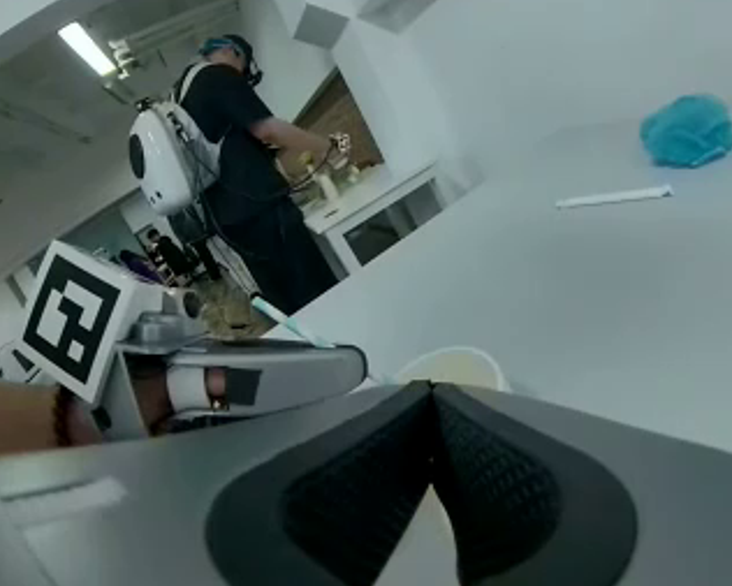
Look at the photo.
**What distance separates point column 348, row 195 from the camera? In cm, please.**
151.6 centimetres.

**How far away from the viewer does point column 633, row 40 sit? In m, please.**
0.541 metres.

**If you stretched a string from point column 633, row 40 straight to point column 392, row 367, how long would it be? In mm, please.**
918 millimetres.

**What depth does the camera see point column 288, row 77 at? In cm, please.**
276.8 centimetres.

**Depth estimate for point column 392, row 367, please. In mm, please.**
403 millimetres.

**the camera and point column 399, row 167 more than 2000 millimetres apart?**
No.

